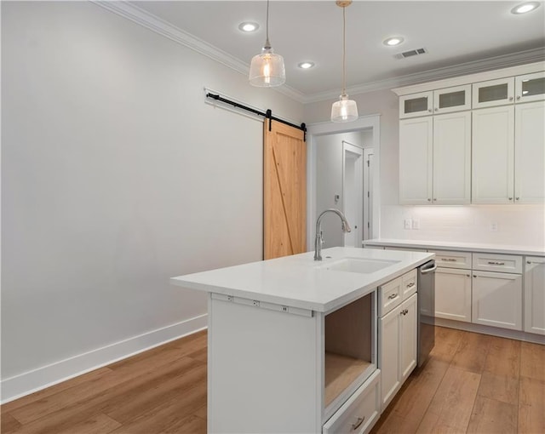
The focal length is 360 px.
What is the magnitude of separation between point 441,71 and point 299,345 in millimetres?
3905

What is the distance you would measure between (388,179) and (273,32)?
7.53 feet

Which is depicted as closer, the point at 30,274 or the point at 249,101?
the point at 30,274

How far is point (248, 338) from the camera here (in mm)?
1627

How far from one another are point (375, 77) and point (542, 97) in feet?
5.74

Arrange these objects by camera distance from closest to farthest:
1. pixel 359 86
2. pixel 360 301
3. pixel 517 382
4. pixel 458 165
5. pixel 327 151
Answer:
pixel 360 301, pixel 517 382, pixel 458 165, pixel 359 86, pixel 327 151

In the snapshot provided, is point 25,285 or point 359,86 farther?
point 359,86

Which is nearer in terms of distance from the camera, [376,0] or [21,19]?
[21,19]

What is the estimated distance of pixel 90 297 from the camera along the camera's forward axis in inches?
105

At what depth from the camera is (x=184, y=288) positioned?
3438mm

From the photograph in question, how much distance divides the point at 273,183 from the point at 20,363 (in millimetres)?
3121

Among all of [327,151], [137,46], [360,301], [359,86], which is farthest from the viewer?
[327,151]

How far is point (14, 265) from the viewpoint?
7.35 ft

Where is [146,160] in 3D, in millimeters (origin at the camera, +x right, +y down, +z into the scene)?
(-1069, -482, 3025)

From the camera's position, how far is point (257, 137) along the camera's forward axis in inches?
169

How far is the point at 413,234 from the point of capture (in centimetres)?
436

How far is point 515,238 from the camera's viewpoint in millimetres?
3727

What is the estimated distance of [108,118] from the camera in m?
2.75

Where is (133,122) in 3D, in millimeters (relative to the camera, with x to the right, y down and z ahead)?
(-1144, -780, 2920)

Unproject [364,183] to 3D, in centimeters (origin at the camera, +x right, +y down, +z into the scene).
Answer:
(182, -66, 700)

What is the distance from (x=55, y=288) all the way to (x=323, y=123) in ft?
12.9

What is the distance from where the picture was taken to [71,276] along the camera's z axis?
2535 mm

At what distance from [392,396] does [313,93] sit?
4.04 meters
